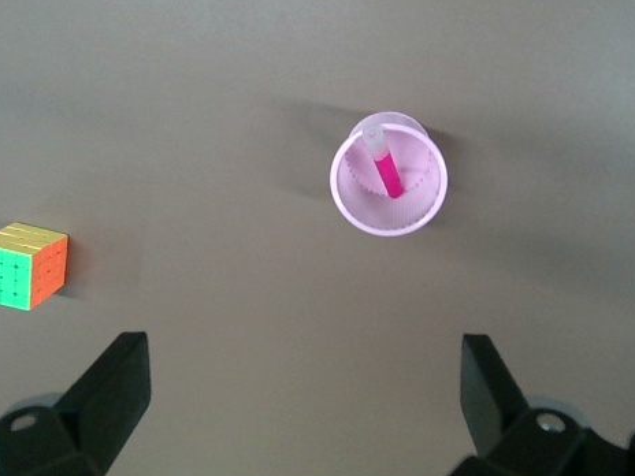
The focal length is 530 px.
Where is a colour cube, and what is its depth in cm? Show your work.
Location: (18, 266)
Opposite edges: (15, 308), (23, 223)
Span in the image = √((23 − 15)² + (308 − 223)²) = 85 px
True span ≈ 8.6 cm
Depth = focal length × true span / span in the image = 530 × 8.6 / 85 = 53.6 cm
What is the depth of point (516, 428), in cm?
10.4
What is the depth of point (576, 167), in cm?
49.0
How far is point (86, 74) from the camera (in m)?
0.510
